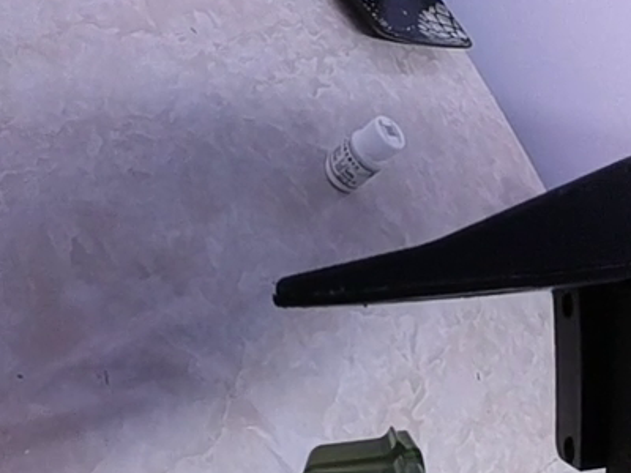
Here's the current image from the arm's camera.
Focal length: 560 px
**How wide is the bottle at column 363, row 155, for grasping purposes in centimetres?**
2.8

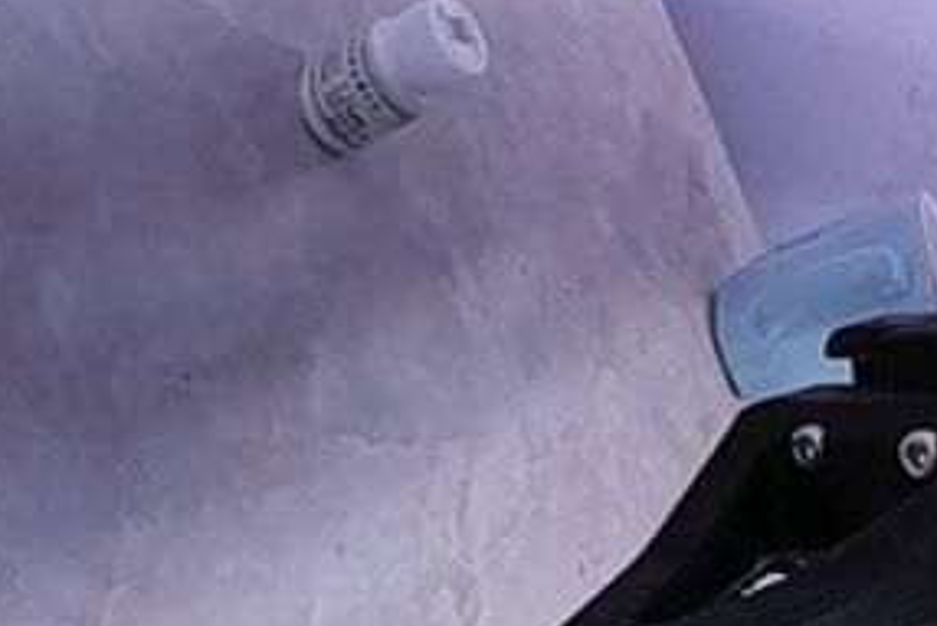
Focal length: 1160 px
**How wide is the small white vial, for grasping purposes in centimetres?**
2.7

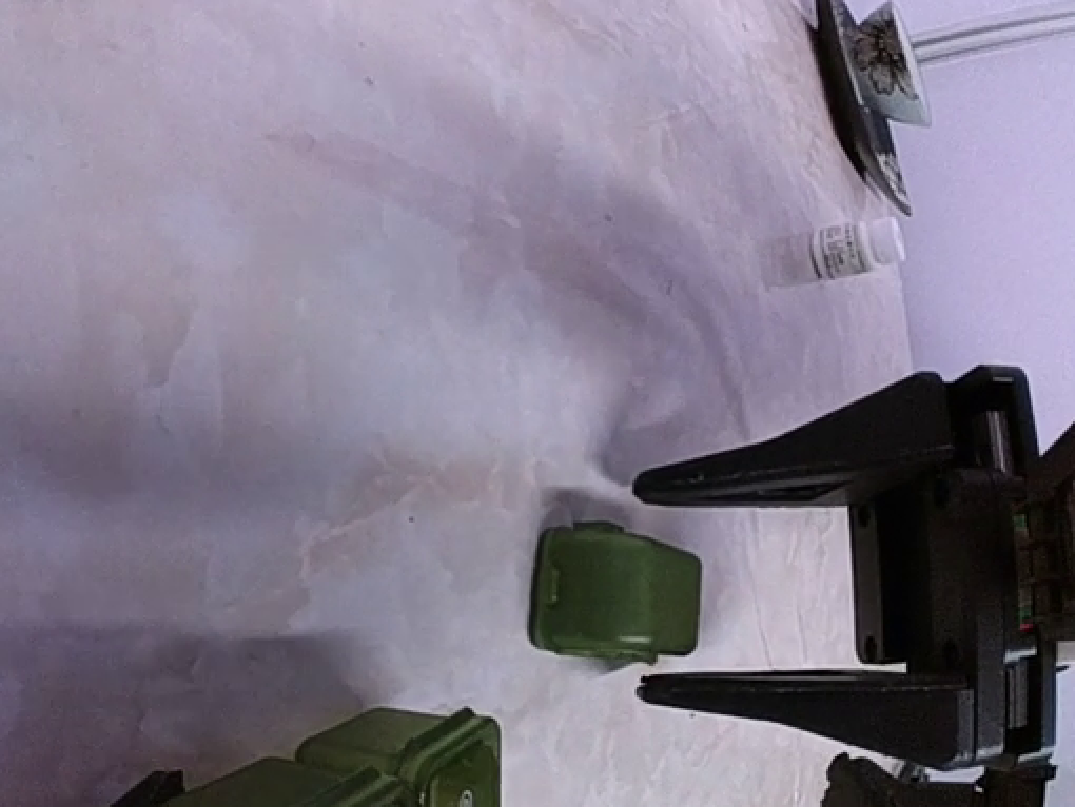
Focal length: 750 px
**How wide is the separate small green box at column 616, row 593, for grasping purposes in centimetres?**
2.9

